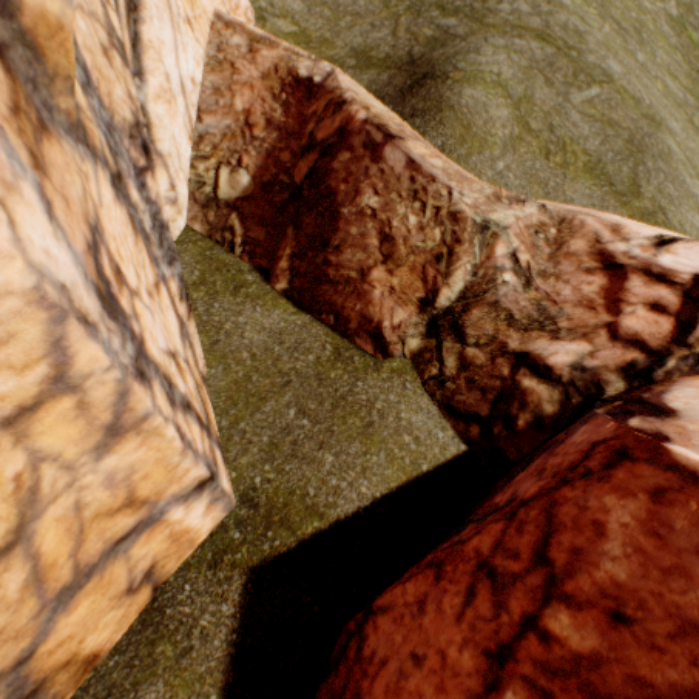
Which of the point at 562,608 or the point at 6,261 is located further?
the point at 562,608

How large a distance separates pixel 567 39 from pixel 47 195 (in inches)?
581

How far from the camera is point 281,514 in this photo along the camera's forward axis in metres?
6.30

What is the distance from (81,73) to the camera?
544 cm

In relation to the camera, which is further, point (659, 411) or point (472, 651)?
point (659, 411)

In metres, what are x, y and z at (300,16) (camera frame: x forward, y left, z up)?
(14.52, 1.37, 9.76)

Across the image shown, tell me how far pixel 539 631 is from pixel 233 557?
3716 millimetres

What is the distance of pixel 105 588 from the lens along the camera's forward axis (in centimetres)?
509

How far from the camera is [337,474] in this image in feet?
21.5

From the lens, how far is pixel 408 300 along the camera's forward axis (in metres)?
7.87

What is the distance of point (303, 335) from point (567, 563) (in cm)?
546

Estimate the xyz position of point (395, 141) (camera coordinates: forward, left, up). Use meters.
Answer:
(8.45, -0.84, 3.62)

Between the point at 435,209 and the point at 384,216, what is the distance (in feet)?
2.82

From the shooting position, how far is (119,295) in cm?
481

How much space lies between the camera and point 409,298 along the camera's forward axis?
25.8ft

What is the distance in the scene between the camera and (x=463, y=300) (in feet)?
25.2

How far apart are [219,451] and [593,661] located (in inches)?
196

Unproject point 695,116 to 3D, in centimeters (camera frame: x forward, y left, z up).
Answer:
(1669, -1275, 860)

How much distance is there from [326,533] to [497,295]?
4.20 m

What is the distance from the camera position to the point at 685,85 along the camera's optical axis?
18.4 meters

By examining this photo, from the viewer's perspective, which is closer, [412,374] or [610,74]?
[412,374]

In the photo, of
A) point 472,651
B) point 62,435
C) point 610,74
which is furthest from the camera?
point 610,74

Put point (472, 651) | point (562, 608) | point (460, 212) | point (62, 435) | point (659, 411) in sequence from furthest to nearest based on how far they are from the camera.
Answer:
point (460, 212) → point (659, 411) → point (62, 435) → point (472, 651) → point (562, 608)
